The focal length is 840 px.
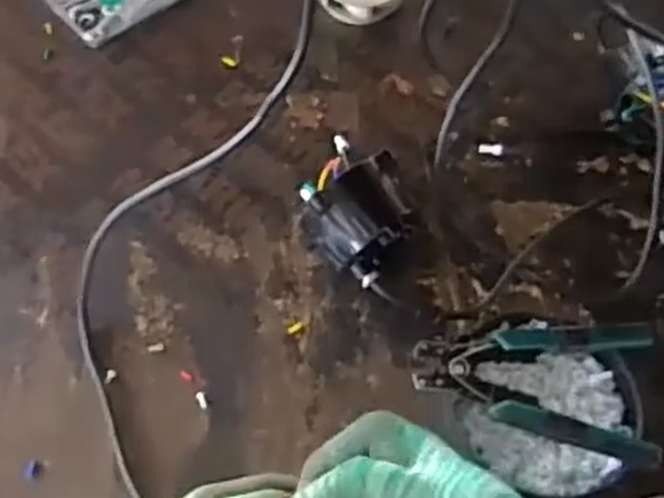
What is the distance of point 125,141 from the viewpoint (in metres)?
0.807

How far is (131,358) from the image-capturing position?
70.2 centimetres

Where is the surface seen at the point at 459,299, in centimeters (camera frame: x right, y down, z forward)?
(10.9, 4.2, 73.6)

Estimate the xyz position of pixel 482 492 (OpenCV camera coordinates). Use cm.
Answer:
(5.3, 8.6, 31.2)

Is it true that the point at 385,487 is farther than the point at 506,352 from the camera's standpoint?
No

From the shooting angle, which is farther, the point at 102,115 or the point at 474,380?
the point at 102,115

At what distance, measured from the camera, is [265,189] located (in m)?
0.771

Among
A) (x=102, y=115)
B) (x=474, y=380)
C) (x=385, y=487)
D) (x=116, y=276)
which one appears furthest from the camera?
(x=102, y=115)

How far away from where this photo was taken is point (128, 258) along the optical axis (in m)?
0.746

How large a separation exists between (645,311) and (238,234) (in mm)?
369

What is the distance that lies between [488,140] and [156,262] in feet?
1.126

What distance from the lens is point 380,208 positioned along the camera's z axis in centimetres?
69.2

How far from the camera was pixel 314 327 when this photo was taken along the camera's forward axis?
0.732 metres

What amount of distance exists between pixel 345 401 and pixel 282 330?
8.0 centimetres

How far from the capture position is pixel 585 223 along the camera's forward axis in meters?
0.788

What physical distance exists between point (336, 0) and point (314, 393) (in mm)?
411

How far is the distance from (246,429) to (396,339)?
0.145 meters

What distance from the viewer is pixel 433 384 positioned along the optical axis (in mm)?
651

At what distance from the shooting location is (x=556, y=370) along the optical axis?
0.685 meters

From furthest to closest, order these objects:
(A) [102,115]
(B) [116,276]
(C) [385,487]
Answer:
(A) [102,115] > (B) [116,276] > (C) [385,487]

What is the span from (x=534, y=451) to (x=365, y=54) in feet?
1.433

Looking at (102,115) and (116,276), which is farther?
(102,115)

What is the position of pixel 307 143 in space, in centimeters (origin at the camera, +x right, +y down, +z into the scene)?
(-2.4, -10.3, 81.6)
